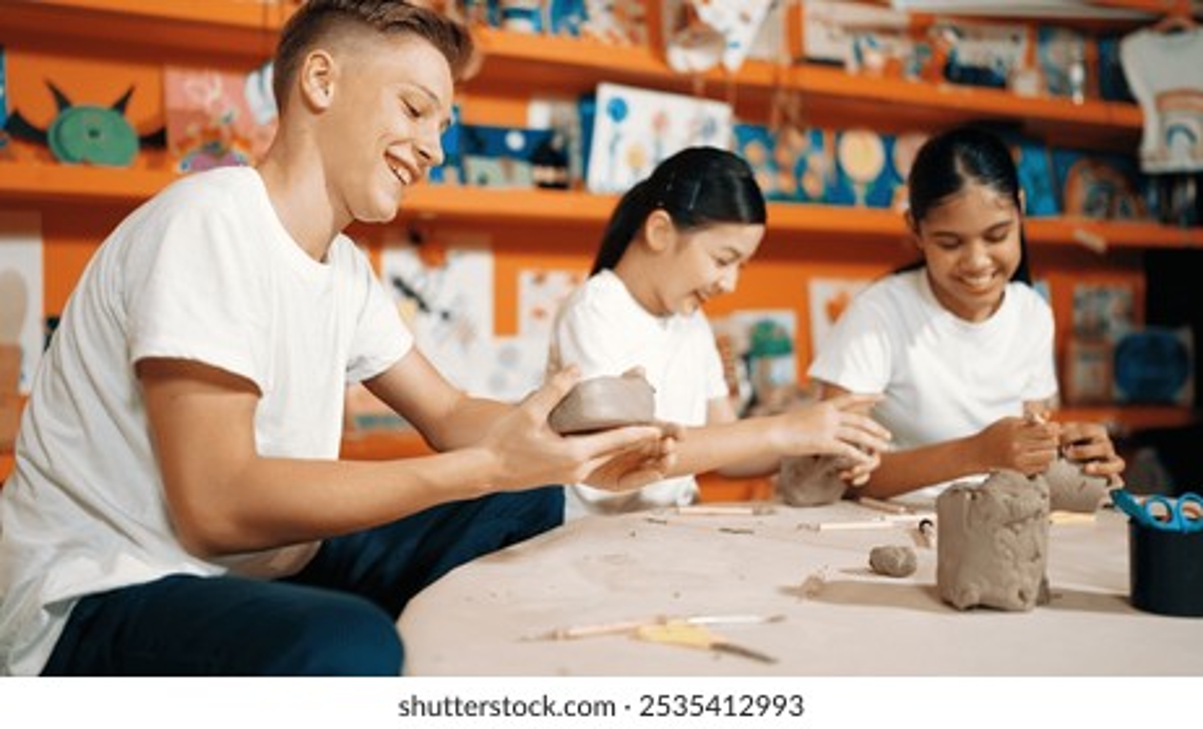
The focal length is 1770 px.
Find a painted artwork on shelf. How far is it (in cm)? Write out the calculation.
Position in the image: (446, 300)
Edges: (423, 240), (477, 391)
Apparent size = sqrt((477 - 423)^2 + (391 - 240)^2) = 160 px
True size: about 32.7 cm
Distance from the camera = focal length * true size / apparent size = 1770 * 32.7 / 160 = 361.7 cm
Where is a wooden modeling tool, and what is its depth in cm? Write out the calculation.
Position in the image: (696, 639)
Edges: (639, 628), (774, 660)
Apparent size = sqrt((774 - 639)^2 + (660 - 628)^2) = 139 px
True size: about 15.0 cm
Distance from the camera = focal length * true size / apparent size = 1770 * 15.0 / 139 = 191.0 cm
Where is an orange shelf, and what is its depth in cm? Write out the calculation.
Position in the image: (803, 82)
Edges: (480, 45), (1136, 123)
Apparent size = sqrt((1136 - 480)^2 + (123 - 45)^2) = 661 px
True size: about 141.9 cm
Distance from the camera = focal length * true size / apparent size = 1770 * 141.9 / 661 = 380.0 cm
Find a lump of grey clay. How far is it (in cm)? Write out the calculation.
Position in the image: (993, 542)
Edges: (977, 605), (1009, 472)
Apparent size = sqrt((1009 - 977)^2 + (605 - 472)^2) = 137 px
True size: about 15.4 cm
Distance from the camera = focal length * true size / apparent size = 1770 * 15.4 / 137 = 199.0 cm
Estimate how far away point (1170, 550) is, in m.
2.002
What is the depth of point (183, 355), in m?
2.022
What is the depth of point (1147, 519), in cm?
202.1
